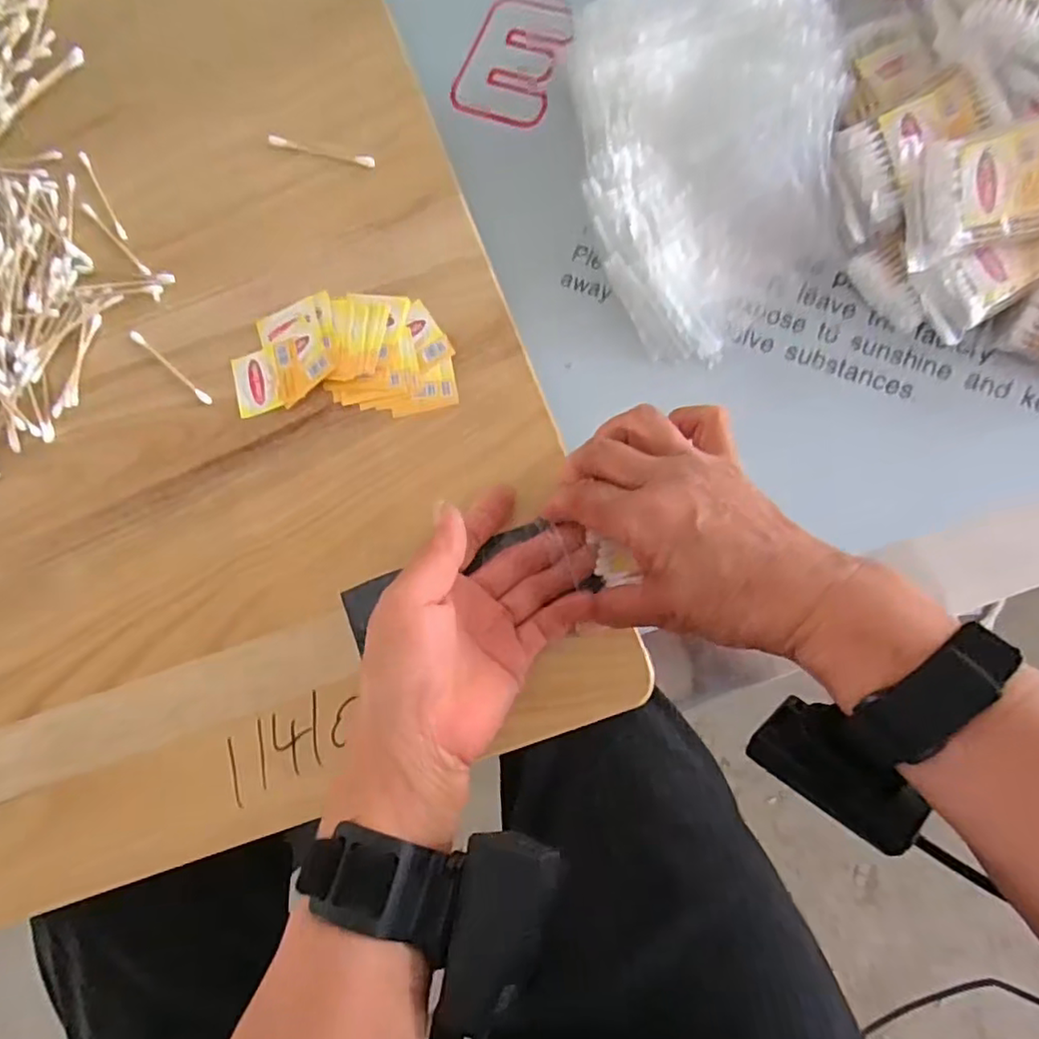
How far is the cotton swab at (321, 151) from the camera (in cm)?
39.2
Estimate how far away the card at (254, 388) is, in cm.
38.0
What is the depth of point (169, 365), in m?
0.384
